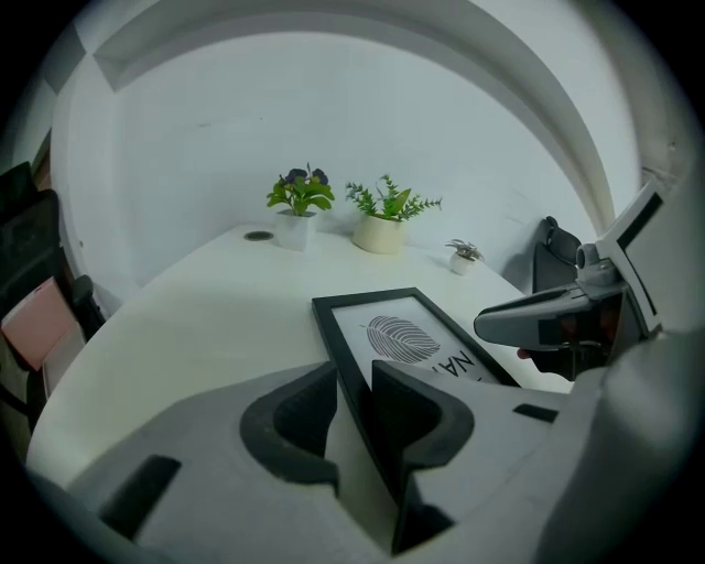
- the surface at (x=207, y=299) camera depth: 6.5 inches
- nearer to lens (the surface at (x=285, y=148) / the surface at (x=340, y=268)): The surface at (x=340, y=268)
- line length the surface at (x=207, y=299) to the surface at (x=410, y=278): 12.7 inches
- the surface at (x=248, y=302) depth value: 7.0 inches
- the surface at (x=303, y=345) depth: 5.7 inches
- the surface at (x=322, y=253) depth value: 13.0 inches
